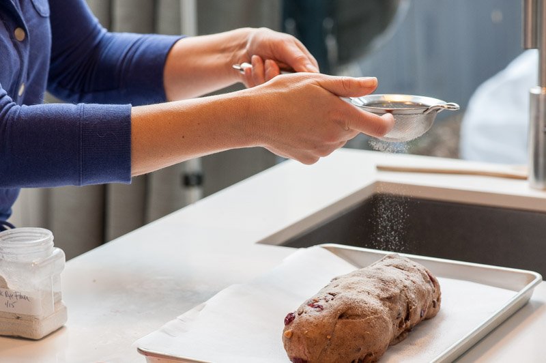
Can you tell how far the fine mesh sieve is from the camera? Answer in m.
1.3 metres
